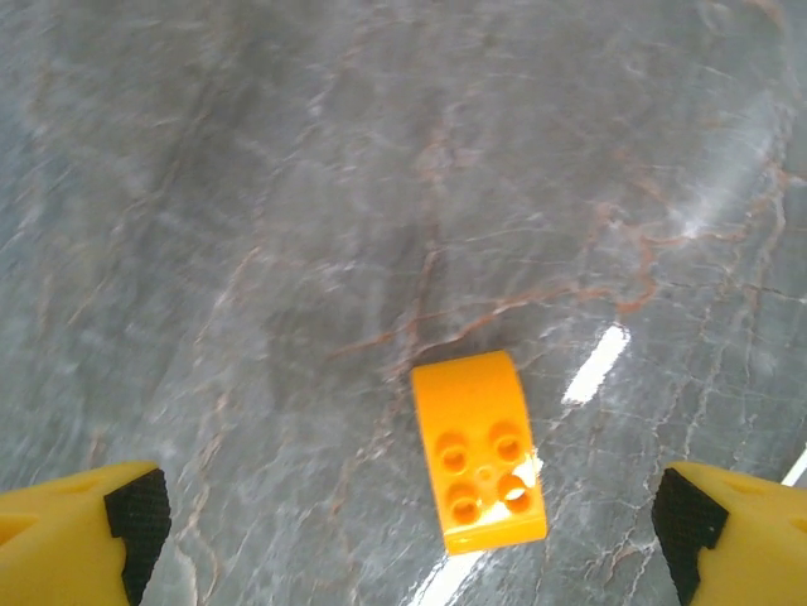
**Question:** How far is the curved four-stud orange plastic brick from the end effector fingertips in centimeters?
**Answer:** 5.7 centimeters

